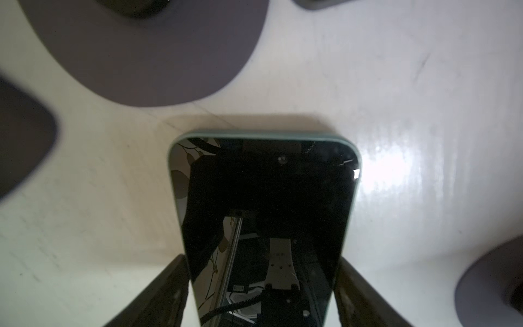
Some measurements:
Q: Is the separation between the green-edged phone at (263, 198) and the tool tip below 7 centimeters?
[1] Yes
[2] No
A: [1]
